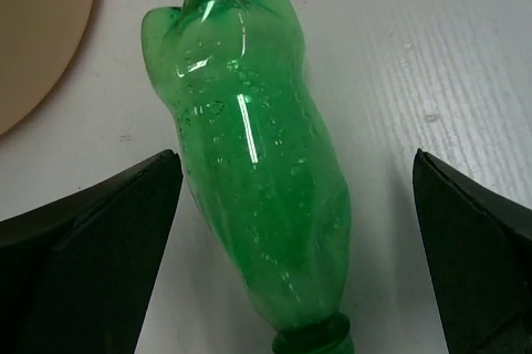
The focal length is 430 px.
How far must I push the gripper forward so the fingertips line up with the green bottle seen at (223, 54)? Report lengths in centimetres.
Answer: 2.9
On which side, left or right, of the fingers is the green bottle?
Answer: left
